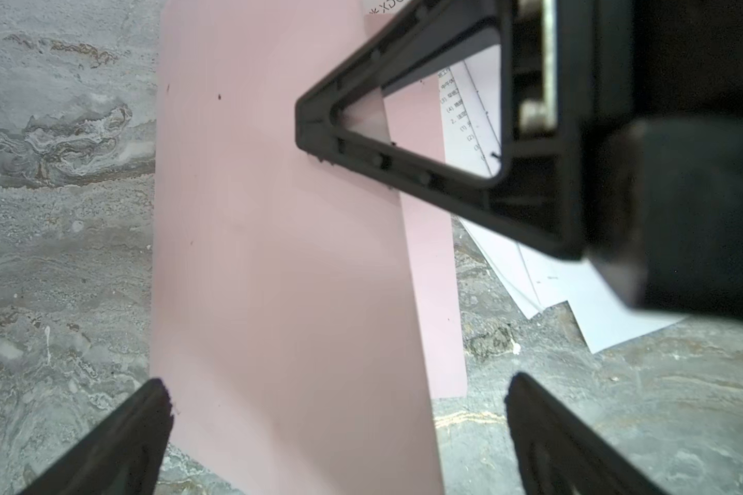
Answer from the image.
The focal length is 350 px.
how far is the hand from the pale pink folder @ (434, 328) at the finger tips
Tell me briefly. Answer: The gap from the gripper tips to the pale pink folder @ (434, 328) is around 8.2 inches.
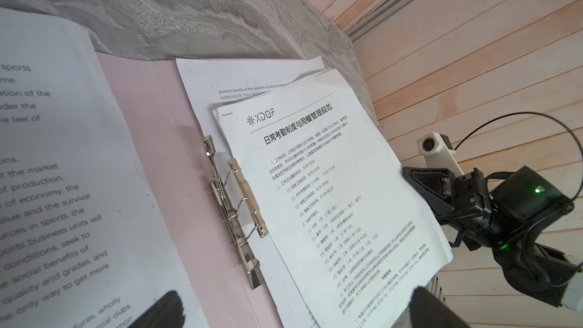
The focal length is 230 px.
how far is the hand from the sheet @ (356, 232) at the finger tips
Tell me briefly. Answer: The gap from the gripper tips to the sheet @ (356, 232) is around 8.4 inches.
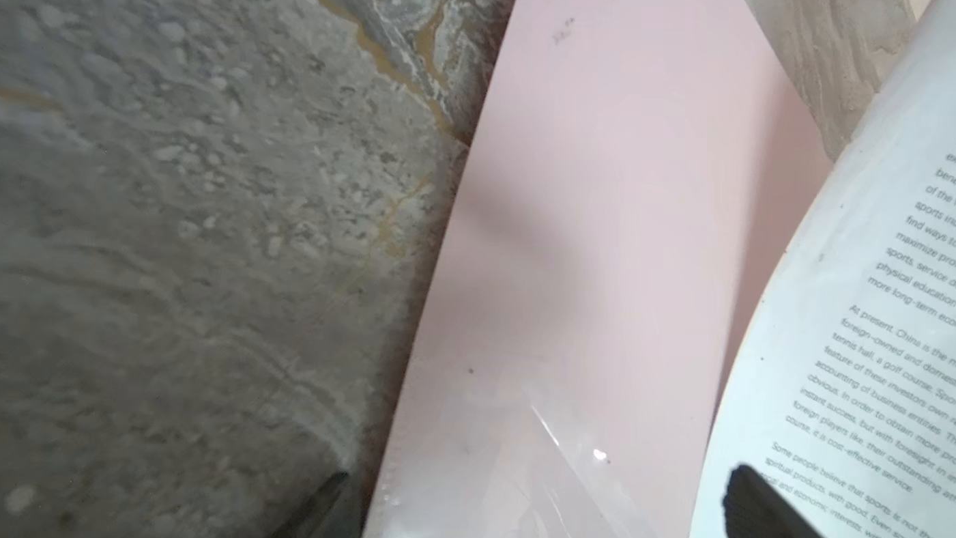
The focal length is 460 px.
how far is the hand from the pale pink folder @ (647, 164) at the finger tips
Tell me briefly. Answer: The gap from the gripper tips to the pale pink folder @ (647, 164) is around 4.1 inches.
